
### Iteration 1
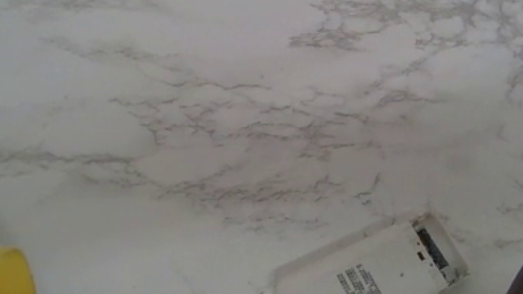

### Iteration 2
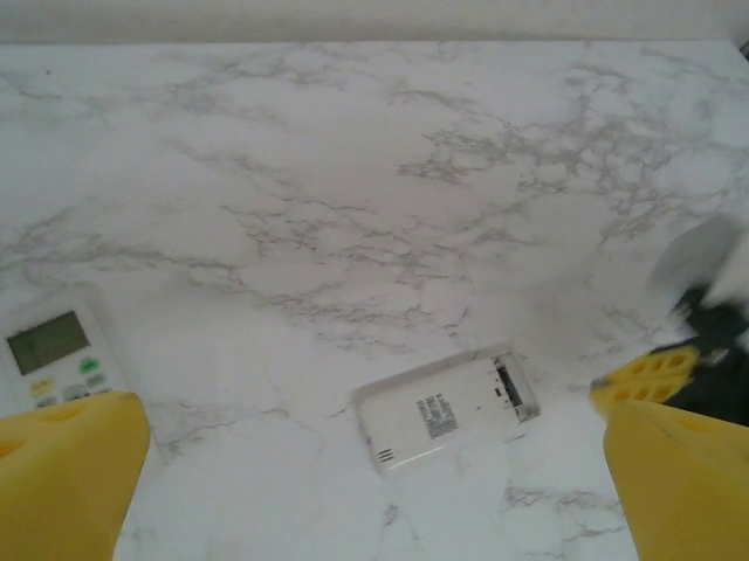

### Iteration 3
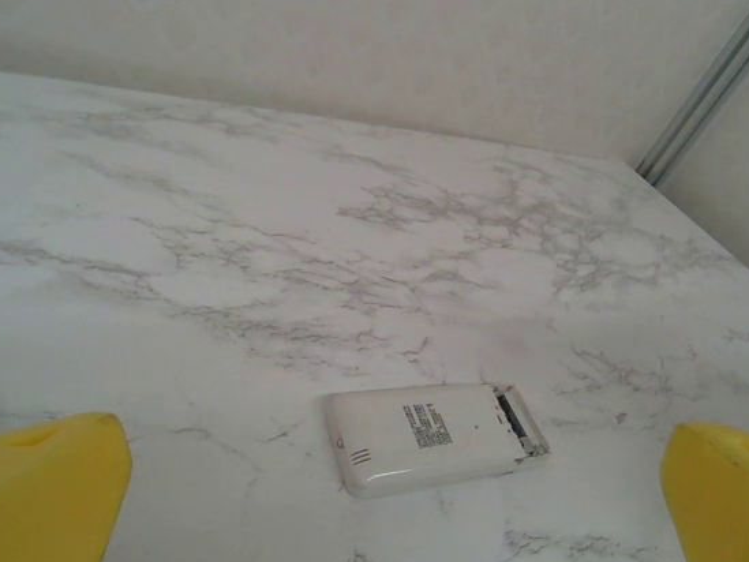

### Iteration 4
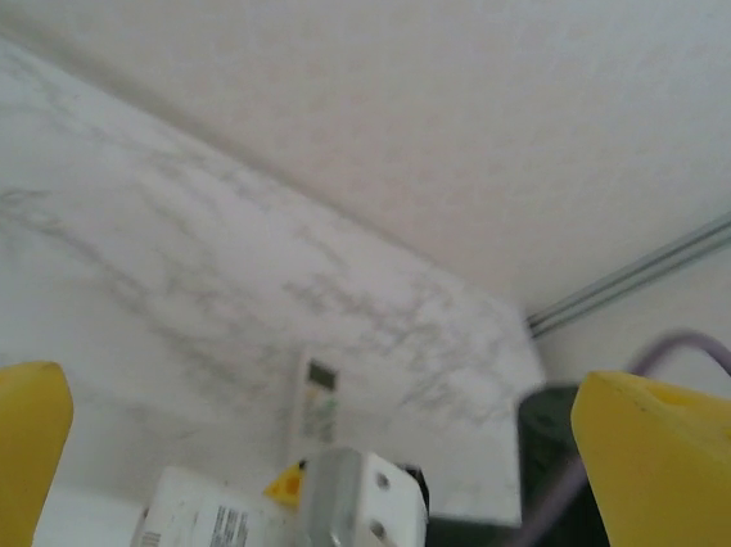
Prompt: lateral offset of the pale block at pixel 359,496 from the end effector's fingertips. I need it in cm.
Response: Right 1.5 centimeters.

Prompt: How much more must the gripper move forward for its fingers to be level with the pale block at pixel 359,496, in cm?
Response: 6.1 centimeters.

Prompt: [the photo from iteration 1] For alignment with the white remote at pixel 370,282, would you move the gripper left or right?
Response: Right.

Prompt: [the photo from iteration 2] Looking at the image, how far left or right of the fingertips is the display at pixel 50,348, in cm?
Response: Left 19.8 centimeters.

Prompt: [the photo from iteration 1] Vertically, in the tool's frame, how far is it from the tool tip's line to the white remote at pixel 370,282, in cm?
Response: Down 17.8 centimeters.

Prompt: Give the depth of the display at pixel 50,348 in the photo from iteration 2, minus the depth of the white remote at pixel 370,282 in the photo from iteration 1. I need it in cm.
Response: -5.3 centimeters.

